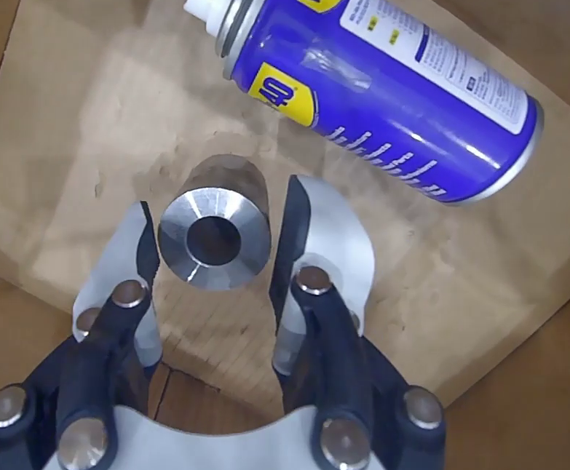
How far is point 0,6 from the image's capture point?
109 mm

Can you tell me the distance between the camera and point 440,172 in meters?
0.124

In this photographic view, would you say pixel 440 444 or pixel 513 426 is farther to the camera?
pixel 513 426

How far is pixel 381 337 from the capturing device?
203mm

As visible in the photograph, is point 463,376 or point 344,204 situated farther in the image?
point 463,376

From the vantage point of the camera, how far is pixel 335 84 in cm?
10.8

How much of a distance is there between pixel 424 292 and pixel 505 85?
0.107 m

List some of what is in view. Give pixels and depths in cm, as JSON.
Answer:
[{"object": "steel cylinder", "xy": [211, 238], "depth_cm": 10.7}, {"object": "spray can", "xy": [381, 86], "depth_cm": 10.8}]

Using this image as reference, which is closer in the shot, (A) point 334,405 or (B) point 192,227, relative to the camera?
(A) point 334,405

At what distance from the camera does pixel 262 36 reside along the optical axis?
0.329ft

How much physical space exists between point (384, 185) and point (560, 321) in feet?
0.377

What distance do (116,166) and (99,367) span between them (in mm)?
114

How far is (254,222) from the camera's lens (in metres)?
0.105

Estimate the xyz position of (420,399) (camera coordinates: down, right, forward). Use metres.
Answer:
(0.032, 0.026, 0.076)

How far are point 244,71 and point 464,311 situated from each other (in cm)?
16.2

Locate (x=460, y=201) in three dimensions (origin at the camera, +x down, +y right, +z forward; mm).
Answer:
(-12, 62, 134)

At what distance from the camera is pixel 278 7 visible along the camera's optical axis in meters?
0.097

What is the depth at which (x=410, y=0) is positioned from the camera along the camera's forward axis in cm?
13.0
